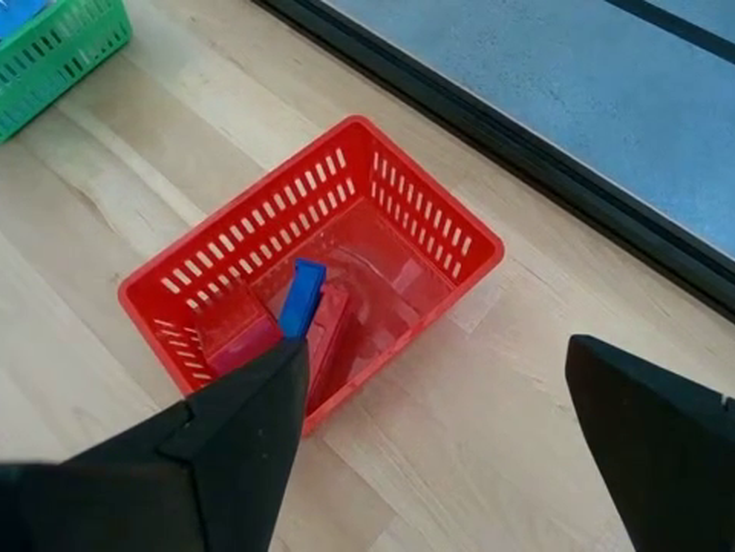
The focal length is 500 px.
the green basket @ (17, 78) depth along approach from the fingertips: 24.5cm.
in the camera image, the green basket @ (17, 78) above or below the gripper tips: Above.
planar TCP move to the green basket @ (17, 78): 25.7cm to the left, 6.1cm up.
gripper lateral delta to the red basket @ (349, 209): 4.0cm to the left.
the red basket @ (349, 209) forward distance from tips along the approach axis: 20.3cm.
